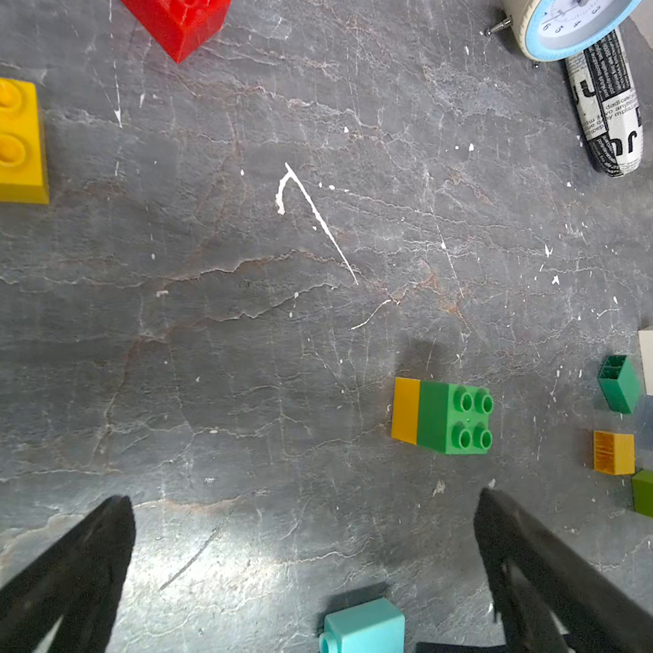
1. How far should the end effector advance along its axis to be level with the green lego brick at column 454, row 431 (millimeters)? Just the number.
69
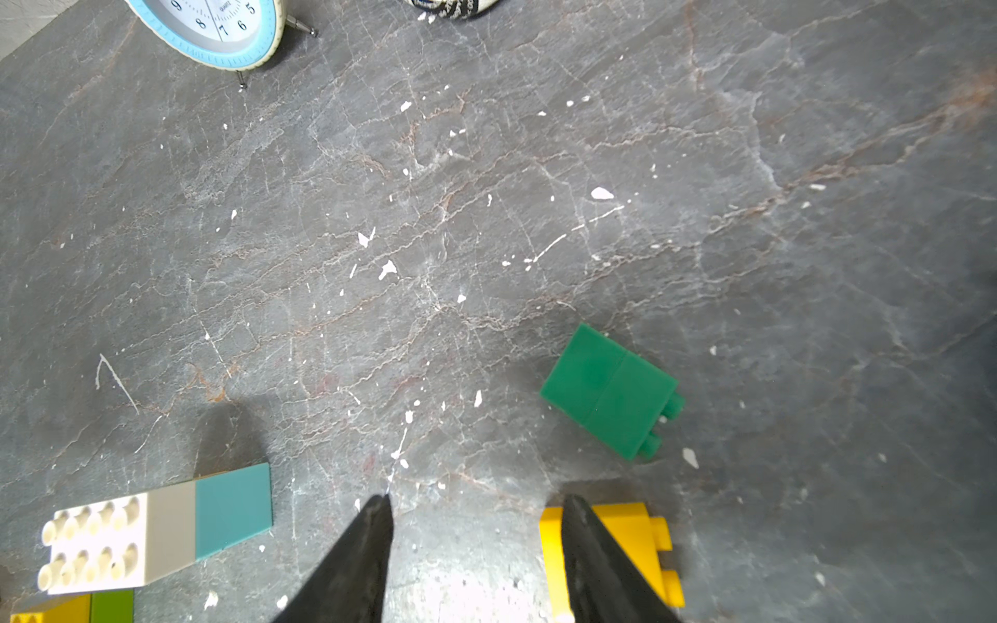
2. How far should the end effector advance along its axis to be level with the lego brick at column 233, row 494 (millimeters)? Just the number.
54
